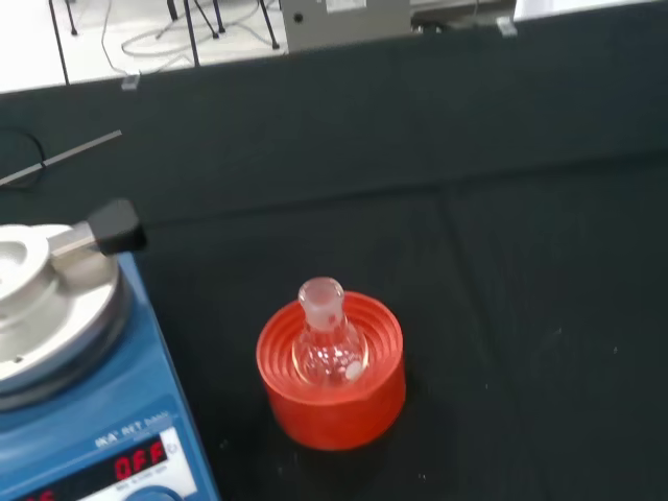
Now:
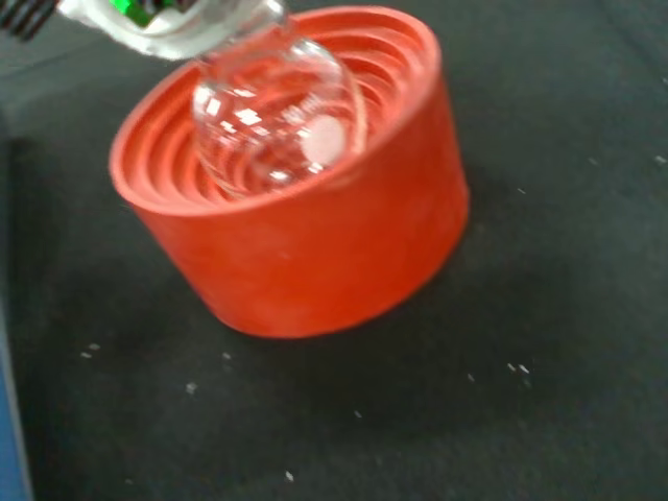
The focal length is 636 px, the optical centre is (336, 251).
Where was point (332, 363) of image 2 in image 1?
[344, 465]
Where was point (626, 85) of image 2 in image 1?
[480, 338]
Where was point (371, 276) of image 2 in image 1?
[365, 429]
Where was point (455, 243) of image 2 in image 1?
[399, 412]
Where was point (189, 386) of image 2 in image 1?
[279, 469]
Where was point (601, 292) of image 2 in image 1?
[455, 446]
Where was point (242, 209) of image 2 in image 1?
[324, 405]
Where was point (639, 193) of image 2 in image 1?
[476, 400]
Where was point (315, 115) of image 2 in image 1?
[350, 359]
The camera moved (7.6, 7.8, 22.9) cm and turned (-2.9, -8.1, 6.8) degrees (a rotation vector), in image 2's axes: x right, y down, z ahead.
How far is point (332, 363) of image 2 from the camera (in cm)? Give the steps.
Match in image 1: (344, 465)
Lens distortion: small
With the camera's turn undone = (344, 465) rotated by (2.9, 8.1, -6.8) degrees = (457, 425)
Shift in x = 457 − 332 = 125 px
Pixels from centre = 457 − 336 = 121 px
Depth = (focal length × move right − pixels from centre × move ahead) ÷ shift = (636 × 7.6 − 121 × 22.9) ÷ 125 = (4833.6 − 2770.9) ÷ 125 = 2062.7 ÷ 125 = 16.5 cm
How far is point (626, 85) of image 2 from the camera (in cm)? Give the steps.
Match in image 1: (480, 338)
Lens distortion: small
With the camera's turn undone = (480, 338) rotated by (2.9, 8.1, -6.8) degrees = (585, 285)
Shift in y = 285 − 85 = 200 px
Pixels from centre = 285 − 251 = 34 px
Depth = (focal length × move down − pixels from centre × move ahead) ÷ shift = (636 × 7.8 − 34 × 22.9) ÷ 200 = (4960.8 − 778.6) ÷ 200 = 4182.2 ÷ 200 = 20.9 cm
